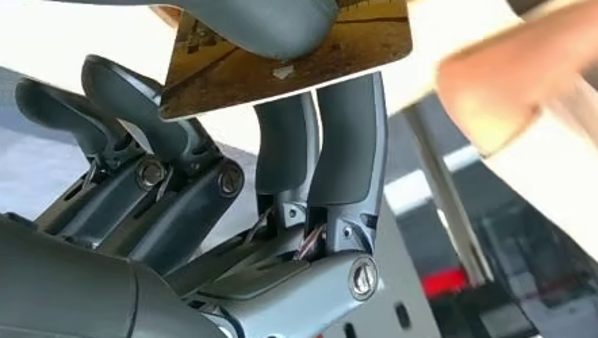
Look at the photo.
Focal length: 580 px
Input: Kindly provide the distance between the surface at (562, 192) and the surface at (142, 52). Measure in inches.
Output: 15.8 inches
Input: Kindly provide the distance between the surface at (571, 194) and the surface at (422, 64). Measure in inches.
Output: 7.5 inches
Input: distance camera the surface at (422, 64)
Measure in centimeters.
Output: 57.5 centimeters
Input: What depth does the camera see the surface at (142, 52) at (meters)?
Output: 0.385 meters
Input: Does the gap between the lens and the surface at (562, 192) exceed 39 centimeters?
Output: yep
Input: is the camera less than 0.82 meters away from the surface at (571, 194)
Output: yep
